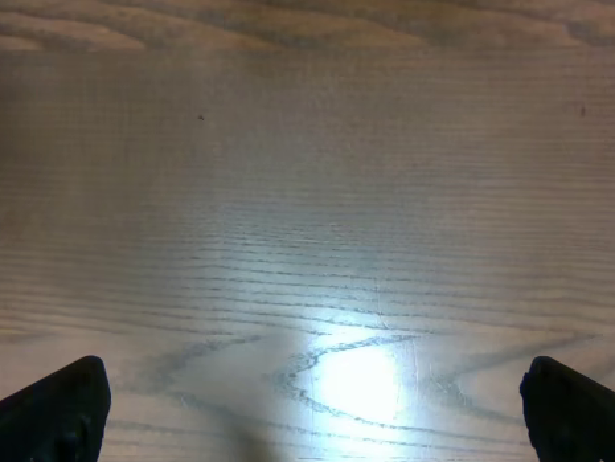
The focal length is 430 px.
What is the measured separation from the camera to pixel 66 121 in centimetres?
26.0

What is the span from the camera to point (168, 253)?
0.279 metres

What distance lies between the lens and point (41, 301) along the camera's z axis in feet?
0.950

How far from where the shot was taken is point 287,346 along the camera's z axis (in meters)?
0.294

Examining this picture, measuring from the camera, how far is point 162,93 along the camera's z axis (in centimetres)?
25.5

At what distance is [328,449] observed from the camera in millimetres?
313

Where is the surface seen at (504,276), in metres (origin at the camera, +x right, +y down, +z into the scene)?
(0.128, 0.029, 0.277)

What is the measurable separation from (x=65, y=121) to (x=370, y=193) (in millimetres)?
191

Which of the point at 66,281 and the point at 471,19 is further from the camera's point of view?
the point at 66,281

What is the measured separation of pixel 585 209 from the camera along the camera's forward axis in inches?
10.44

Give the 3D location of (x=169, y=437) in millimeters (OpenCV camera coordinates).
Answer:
(-101, 152, 314)

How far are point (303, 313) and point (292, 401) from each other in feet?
0.227

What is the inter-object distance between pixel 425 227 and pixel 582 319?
4.98 inches

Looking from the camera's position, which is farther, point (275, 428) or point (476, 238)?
point (275, 428)

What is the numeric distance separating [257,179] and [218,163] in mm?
25

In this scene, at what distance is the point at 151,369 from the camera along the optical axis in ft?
0.986

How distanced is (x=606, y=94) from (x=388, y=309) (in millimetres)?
183

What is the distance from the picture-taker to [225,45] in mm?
247

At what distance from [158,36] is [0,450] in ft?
0.768

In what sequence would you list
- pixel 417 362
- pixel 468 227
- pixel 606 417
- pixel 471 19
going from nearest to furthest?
pixel 606 417 → pixel 471 19 → pixel 468 227 → pixel 417 362

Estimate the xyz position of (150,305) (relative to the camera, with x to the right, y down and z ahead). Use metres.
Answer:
(-0.106, 0.050, 0.289)

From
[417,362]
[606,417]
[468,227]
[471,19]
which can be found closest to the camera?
[606,417]

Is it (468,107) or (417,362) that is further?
(417,362)
